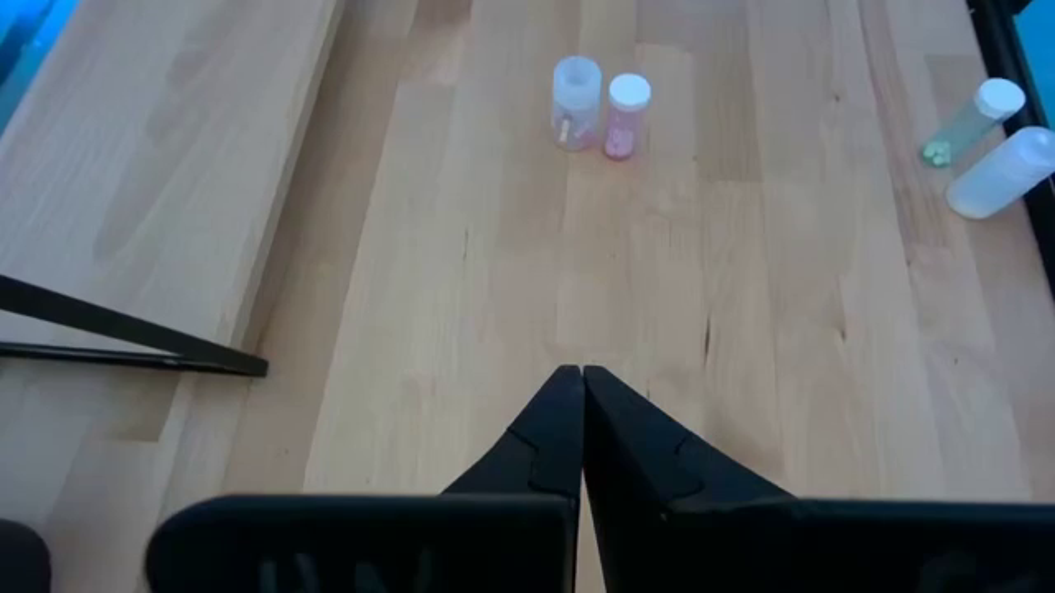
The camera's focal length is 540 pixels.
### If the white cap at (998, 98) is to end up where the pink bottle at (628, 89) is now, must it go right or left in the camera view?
left

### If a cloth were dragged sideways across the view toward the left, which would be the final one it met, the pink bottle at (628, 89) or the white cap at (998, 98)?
the pink bottle

